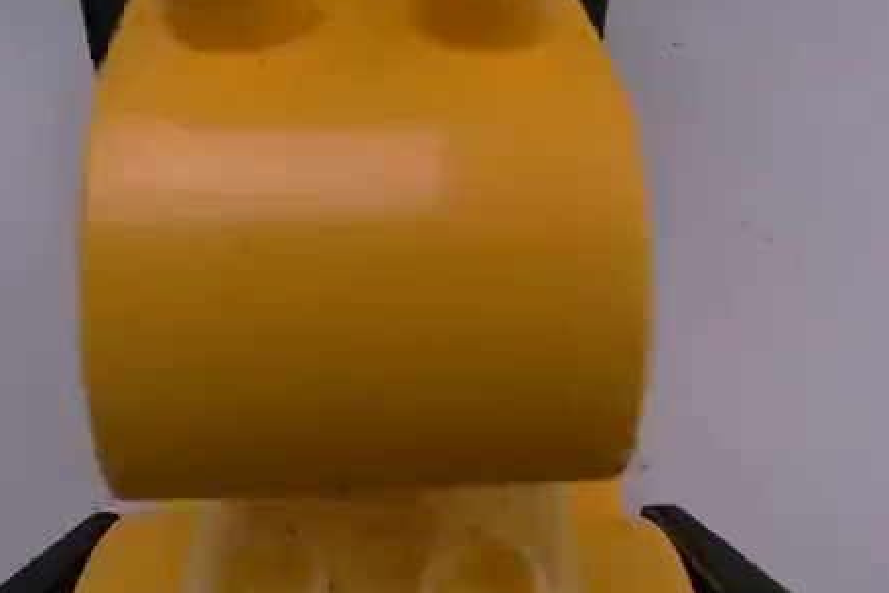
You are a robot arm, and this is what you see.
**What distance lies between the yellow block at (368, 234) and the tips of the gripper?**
I estimate 60 mm.

